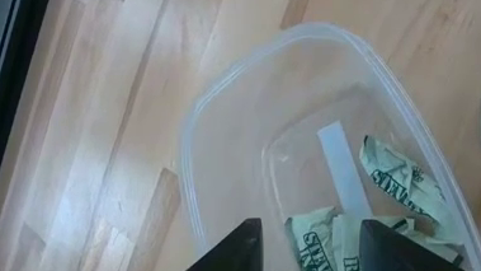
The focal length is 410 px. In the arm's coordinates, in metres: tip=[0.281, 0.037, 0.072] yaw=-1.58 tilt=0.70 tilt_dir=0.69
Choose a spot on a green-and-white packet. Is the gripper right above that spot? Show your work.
Green-and-white packet: pixel (394, 172)
Where the gripper would land: (383, 236)
Offset right in the image ≈ 0.013 m
Offset up in the image ≈ 0.022 m
Image right, in the arm's axes = (cos(yaw), sin(yaw)) = (cos(-1.58), sin(-1.58)) = (-0.009, -1.000)
Image up, in the arm's axes = (-sin(yaw), cos(yaw)) = (1.000, -0.009)
Move = offset right × image right + offset up × image up = 0.013 × (-0.009, -1.000) + 0.022 × (1.000, -0.009) = (0.022, -0.013) m
New position = tip + move = (0.281, 0.037) + (0.022, -0.013) = (0.303, 0.024) m
Distance to move = √(0.022² + (-0.013)²) = 0.026 m
Lined up (within 0.02 m)? 0.026 ≥ 0.02, so no
